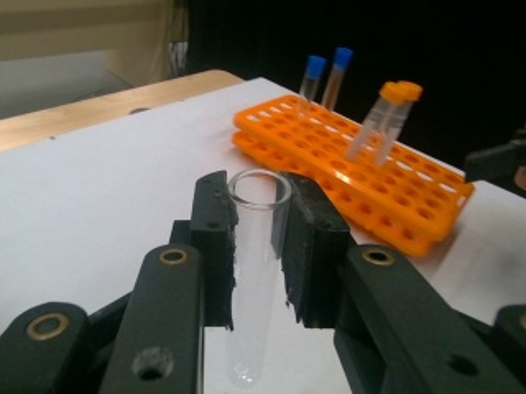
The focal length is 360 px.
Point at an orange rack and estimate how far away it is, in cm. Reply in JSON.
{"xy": [401, 199], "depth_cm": 33.1}
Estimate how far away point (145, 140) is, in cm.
42.9
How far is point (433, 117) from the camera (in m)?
0.960
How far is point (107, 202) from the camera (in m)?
0.335
